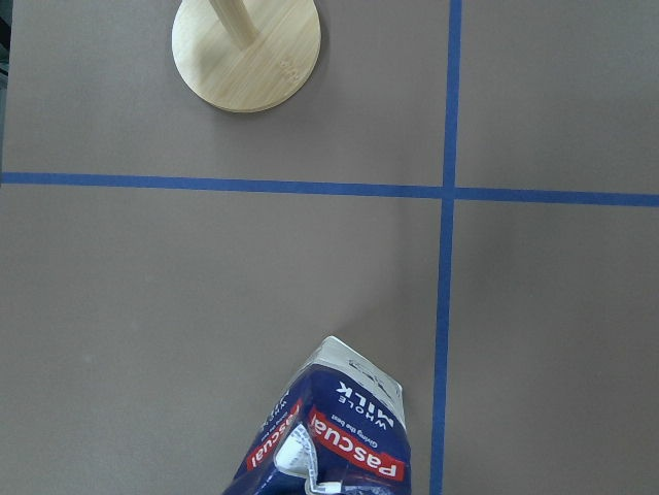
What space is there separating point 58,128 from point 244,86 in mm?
174

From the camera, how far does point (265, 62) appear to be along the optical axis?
39.7cm

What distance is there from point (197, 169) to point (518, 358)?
1.015 feet

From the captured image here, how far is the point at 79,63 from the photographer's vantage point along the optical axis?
1.390ft

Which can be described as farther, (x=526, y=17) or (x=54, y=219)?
(x=54, y=219)

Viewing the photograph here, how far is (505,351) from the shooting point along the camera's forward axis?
38.6cm

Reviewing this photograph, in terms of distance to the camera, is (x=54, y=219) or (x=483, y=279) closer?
(x=483, y=279)

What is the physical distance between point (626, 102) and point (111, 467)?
52.5cm

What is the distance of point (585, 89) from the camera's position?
0.39 m

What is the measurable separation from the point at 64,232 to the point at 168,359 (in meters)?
0.14

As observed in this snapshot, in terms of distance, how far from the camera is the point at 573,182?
387 millimetres

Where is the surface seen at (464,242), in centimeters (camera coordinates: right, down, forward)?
(11.0, -0.6, 39.2)

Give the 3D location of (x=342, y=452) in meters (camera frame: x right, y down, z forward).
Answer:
(0.006, 0.096, 0.229)

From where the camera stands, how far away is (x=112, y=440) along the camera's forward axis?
0.41 meters

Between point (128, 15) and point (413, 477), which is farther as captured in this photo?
point (128, 15)

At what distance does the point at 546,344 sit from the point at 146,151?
0.37 m

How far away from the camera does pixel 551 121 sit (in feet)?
1.28

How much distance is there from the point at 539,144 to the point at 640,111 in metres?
0.09

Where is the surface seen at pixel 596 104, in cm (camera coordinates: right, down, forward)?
(21.6, -11.8, 38.7)

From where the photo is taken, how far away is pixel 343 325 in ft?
1.30

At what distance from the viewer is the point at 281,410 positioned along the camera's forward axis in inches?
10.60
